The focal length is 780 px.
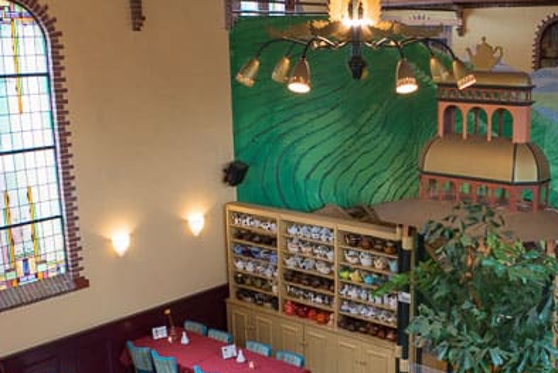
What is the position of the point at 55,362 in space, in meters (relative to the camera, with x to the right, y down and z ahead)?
(-2.73, 2.18, 9.90)

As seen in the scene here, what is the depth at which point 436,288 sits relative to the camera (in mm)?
6723

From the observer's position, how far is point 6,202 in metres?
9.46

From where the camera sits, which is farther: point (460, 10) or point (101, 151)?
point (460, 10)

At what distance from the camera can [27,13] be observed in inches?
372

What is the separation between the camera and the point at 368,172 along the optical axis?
1046 cm

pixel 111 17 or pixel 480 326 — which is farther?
pixel 111 17

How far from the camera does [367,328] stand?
400 inches

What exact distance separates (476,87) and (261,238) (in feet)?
15.4

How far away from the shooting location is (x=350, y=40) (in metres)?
5.73

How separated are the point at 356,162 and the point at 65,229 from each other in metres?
3.79

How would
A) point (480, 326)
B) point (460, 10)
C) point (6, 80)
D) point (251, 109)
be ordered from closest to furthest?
1. point (480, 326)
2. point (6, 80)
3. point (251, 109)
4. point (460, 10)

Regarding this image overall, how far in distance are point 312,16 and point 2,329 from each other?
17.1ft

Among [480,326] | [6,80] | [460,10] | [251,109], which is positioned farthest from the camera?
[460,10]

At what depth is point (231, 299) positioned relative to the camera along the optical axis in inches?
460

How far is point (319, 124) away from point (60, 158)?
342 centimetres

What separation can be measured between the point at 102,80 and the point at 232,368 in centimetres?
390

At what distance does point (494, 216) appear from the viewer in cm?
678

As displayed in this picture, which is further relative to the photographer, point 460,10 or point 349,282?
point 460,10

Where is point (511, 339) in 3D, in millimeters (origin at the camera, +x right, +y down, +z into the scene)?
(1926, 1265, 6230)

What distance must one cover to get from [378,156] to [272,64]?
217cm

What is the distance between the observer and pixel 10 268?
9628mm

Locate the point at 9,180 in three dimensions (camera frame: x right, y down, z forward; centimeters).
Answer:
(-308, -5, 946)
